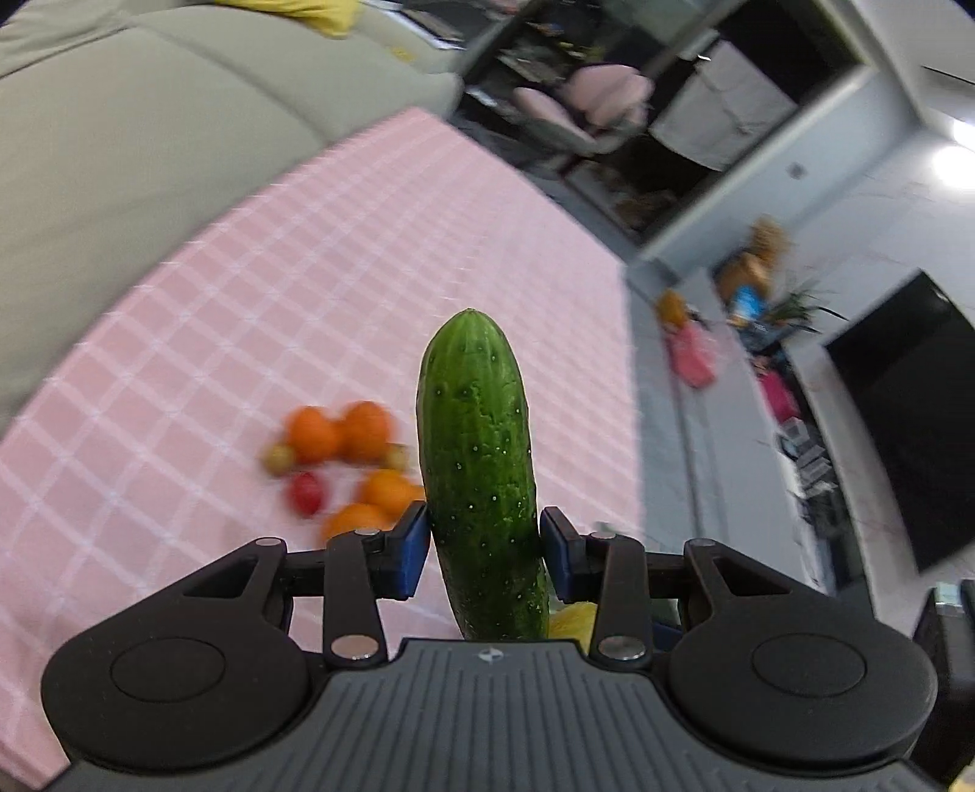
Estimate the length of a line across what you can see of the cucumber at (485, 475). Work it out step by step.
True size ~ 3.2 cm
Edges: (423, 482), (532, 471)
Size in the image = sqrt((532 - 423)**2 + (482 - 471)**2) = 110 px
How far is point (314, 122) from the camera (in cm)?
58.5
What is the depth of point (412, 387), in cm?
41.4
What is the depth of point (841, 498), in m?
1.375
